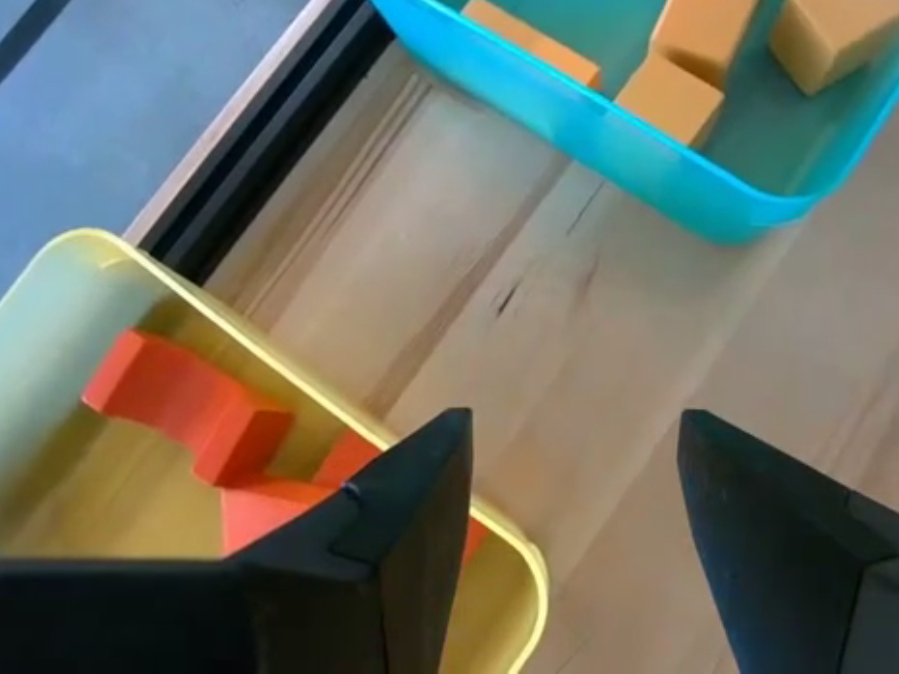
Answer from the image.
How far must I push the gripper forward so the fingertips line up with the orange block at pixel 159,387?
Answer: 0.106 m
how much up/down does the arm need to go, in the tool frame, to face the yellow bin at pixel 43,479 straight on
Answer: down 0.081 m
Along the gripper's forward direction, how far do the fingertips have left to the yellow bin at pixel 43,479?
Answer: 0.110 m
pointing at the teal bin at pixel 784,149: required horizontal and vertical move
Answer: right 0.087 m, up 0.040 m
Exercise: find the lateral displacement from the fingertips to the orange block at pixel 159,387.
Answer: left 0.143 m
